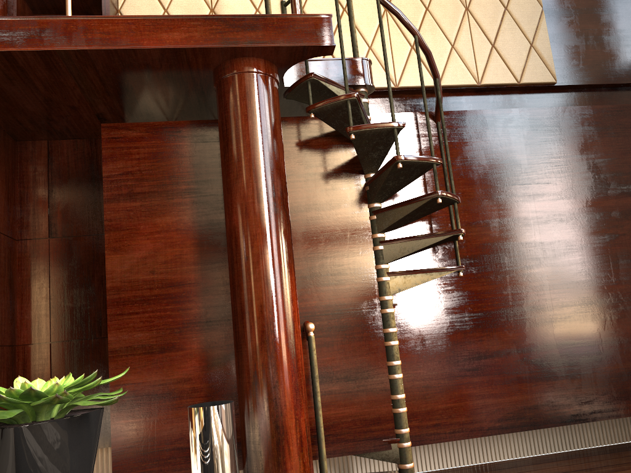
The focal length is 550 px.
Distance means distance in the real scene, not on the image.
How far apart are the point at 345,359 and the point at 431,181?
1088mm

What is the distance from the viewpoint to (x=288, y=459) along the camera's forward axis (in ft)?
7.53

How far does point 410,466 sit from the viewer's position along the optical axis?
8.88 feet

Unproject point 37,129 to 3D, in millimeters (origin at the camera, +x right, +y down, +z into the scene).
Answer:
(-1613, -620, 3168)

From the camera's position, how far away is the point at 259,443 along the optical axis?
2307 mm

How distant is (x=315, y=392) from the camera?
2.56 m

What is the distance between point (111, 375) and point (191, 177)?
3.47 ft

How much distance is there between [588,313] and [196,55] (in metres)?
2.47

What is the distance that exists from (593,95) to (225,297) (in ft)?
10.3

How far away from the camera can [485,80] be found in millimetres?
3847

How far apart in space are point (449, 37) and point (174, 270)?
256cm

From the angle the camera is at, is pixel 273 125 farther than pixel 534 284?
No

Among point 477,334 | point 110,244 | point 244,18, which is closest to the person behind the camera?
point 244,18

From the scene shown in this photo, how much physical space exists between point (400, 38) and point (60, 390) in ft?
11.8

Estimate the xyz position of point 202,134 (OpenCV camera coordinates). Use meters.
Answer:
(-0.60, -0.54, 2.90)

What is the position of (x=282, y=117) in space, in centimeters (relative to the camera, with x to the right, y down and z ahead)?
(-18, -65, 298)

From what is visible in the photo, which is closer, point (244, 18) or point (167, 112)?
point (244, 18)

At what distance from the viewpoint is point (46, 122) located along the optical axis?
308cm

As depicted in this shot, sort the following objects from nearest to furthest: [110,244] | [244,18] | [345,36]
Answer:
1. [244,18]
2. [110,244]
3. [345,36]

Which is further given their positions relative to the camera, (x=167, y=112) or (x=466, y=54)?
(x=466, y=54)

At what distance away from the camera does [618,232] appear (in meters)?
3.14

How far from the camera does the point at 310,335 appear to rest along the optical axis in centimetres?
261

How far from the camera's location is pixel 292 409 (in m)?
2.35
